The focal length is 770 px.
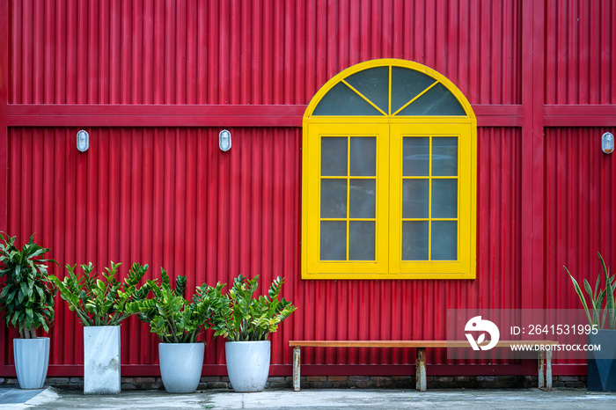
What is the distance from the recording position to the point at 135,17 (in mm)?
9000

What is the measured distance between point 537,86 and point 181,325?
4929 mm

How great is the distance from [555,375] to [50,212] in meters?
6.18

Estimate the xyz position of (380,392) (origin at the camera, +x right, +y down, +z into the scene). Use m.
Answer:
(0.81, 2.09, 8.55)

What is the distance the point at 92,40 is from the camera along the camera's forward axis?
8.99 m

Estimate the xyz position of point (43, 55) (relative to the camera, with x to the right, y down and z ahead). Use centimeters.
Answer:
(-310, -175, 900)

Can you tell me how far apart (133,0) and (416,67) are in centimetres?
342

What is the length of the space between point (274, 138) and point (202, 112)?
0.88m

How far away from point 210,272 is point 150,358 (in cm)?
120

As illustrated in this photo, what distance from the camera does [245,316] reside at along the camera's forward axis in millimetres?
8227

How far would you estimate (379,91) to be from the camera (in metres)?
9.05

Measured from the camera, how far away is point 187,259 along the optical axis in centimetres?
893

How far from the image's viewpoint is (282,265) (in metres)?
8.94

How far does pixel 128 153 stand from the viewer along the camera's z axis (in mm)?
8961

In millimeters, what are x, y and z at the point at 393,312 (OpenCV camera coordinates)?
(996, 1251, 8922)

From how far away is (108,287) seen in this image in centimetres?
871

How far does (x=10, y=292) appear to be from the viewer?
8297 mm

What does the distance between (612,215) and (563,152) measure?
3.05ft
